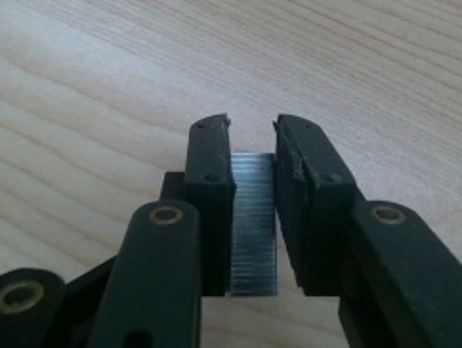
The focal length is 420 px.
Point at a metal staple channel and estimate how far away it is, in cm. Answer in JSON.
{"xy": [251, 165], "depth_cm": 9.8}
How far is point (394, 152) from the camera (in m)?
0.132
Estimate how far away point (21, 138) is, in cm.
13.0
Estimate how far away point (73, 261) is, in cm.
12.3
